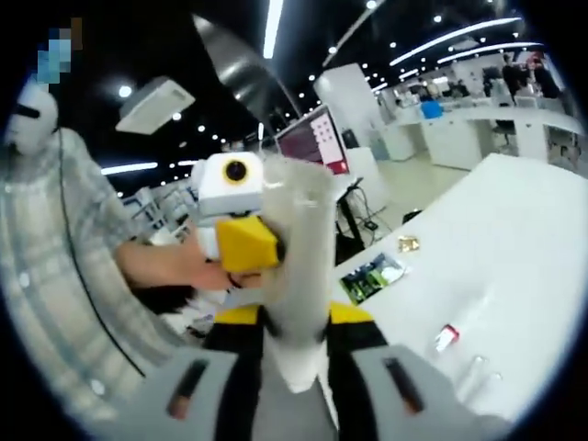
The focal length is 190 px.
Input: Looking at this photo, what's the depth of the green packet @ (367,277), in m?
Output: 0.436 metres
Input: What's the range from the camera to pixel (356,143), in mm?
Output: 4130 millimetres
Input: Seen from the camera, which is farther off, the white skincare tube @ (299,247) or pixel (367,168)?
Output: pixel (367,168)
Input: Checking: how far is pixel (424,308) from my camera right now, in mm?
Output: 281 millimetres
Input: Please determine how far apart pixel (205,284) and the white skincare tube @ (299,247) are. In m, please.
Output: 0.192 metres
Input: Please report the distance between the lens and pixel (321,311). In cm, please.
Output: 8.5 centimetres
